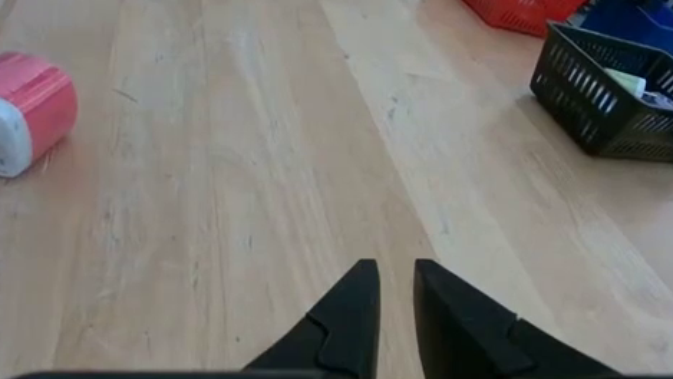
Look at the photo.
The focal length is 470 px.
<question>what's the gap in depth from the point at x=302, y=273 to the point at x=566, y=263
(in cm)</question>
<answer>5.6 cm</answer>
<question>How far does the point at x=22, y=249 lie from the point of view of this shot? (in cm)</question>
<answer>14.8 cm</answer>
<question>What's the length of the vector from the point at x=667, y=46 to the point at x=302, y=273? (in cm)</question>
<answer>295.7 cm</answer>
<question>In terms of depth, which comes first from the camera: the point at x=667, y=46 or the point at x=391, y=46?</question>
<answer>the point at x=391, y=46</answer>
